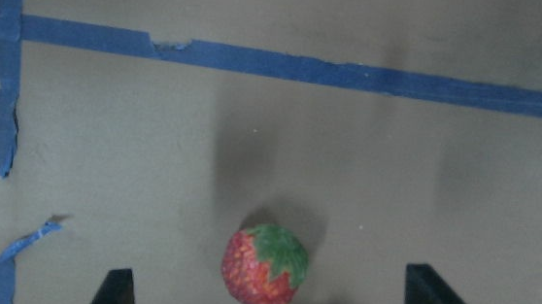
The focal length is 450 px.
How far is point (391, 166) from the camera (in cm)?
17.9
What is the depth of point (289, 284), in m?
0.167
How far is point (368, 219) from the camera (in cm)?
18.5
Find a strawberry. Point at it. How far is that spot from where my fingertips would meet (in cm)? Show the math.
Where the fingertips would meet: at (266, 277), depth ≈ 16.0 cm
Strawberry: at (264, 261), depth ≈ 16.7 cm
Forward = object depth - fingertip depth = 16.7 - 16.0 = 0.7 cm
Right of the fingertips ≈ 0.0 cm
Down from the fingertips ≈ -0.4 cm
Straight-line distance = √(forward² + right² + down²) = √(0.7² + 0.0² + (-0.4)²) = 0.8 cm
